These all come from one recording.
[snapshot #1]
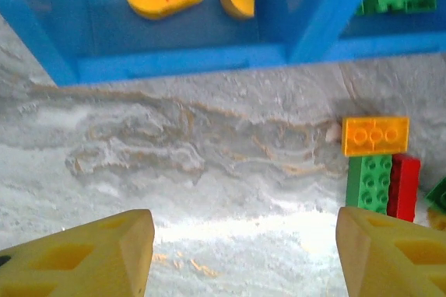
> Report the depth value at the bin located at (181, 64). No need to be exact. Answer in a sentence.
The bin located at (181, 64) sits about 0.19 m away.
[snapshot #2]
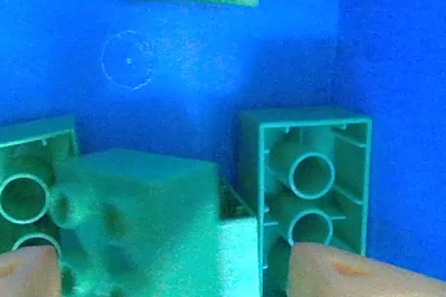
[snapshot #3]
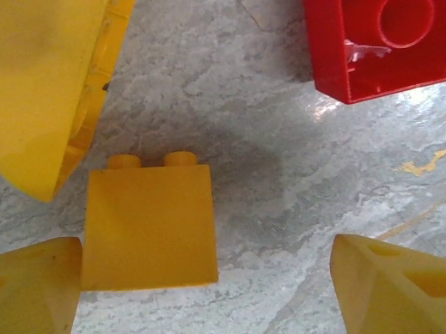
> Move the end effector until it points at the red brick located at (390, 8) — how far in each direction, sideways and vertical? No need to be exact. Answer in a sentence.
Shift 0.04 m to the right and 0.06 m up.
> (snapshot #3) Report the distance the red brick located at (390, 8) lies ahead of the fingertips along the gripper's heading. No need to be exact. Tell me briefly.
Estimated 0.01 m.
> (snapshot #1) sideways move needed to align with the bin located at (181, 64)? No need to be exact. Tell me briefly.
0.04 m to the left.
